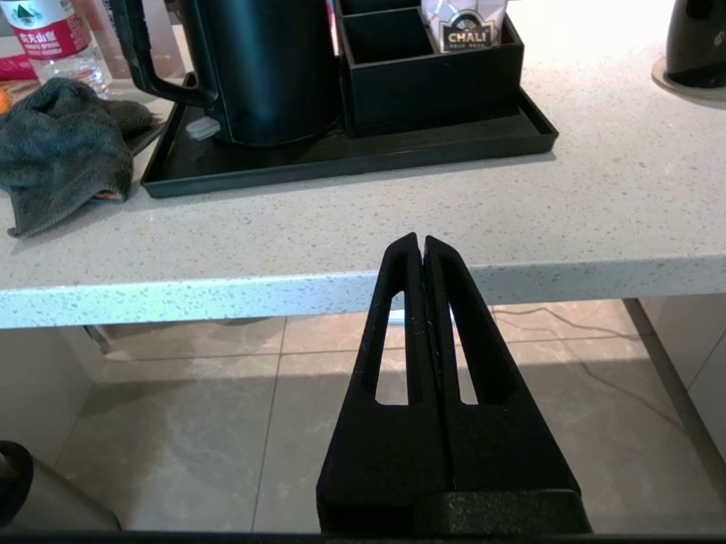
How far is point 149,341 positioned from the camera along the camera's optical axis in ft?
4.974

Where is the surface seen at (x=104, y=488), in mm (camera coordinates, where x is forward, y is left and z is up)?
(1189, 622, -523)

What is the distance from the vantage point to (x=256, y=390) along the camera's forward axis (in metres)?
1.355

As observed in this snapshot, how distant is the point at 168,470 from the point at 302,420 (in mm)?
343

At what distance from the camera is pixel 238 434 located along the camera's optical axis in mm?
1266

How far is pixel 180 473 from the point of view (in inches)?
47.36

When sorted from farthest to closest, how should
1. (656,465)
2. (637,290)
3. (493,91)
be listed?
1. (656,465)
2. (493,91)
3. (637,290)

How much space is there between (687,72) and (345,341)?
43.72 inches

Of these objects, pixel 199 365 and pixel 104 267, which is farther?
pixel 199 365

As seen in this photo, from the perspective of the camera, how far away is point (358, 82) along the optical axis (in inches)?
17.62

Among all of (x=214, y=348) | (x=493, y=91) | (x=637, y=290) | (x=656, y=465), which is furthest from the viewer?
(x=214, y=348)

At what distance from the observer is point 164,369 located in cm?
143.4

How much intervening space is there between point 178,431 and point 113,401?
23.4 centimetres

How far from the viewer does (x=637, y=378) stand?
1.233 m

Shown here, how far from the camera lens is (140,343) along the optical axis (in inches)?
59.33

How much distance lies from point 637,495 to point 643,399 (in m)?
0.254

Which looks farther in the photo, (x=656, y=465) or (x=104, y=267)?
(x=656, y=465)

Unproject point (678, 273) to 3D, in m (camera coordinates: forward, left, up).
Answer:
(0.331, -0.219, -0.001)

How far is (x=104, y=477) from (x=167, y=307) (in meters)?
1.094

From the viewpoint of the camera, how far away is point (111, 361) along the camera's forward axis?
1.469m

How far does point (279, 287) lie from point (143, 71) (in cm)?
23.0

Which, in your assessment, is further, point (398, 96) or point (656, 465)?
point (656, 465)

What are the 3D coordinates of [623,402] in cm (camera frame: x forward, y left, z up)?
(119.4, -65.0, -32.5)
